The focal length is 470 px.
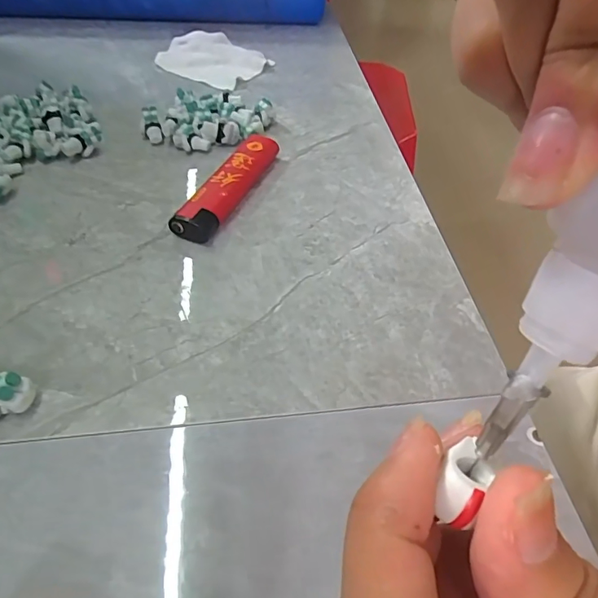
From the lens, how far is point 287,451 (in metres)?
0.148

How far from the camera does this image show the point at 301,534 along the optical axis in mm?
132

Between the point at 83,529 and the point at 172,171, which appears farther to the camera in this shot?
the point at 172,171

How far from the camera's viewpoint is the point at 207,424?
0.152m

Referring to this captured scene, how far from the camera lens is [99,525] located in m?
0.131

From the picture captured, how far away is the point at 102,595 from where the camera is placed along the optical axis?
120 millimetres

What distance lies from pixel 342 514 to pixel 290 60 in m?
0.307

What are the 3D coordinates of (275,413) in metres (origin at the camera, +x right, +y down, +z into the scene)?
(-0.008, 0.038, 0.156)

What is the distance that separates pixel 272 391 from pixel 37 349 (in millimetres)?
85

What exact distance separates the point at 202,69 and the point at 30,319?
0.216 meters

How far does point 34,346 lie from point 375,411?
12.2 centimetres

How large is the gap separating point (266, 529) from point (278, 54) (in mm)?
318

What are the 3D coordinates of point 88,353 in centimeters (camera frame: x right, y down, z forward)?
(-7.5, 1.9, 16.7)

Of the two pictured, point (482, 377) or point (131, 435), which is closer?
point (131, 435)

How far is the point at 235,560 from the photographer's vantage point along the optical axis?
0.416 ft

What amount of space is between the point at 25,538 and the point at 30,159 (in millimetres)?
184

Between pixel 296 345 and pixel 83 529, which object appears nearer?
pixel 83 529

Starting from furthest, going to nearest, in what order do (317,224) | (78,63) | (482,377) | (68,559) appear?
(78,63), (317,224), (482,377), (68,559)

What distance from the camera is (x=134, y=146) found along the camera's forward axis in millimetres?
255

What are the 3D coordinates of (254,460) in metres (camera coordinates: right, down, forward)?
(-0.014, 0.050, 0.145)

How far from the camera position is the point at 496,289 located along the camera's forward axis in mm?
2065

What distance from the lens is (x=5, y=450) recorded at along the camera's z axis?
0.143 metres

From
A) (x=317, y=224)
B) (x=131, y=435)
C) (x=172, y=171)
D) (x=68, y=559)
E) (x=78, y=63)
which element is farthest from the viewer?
(x=78, y=63)
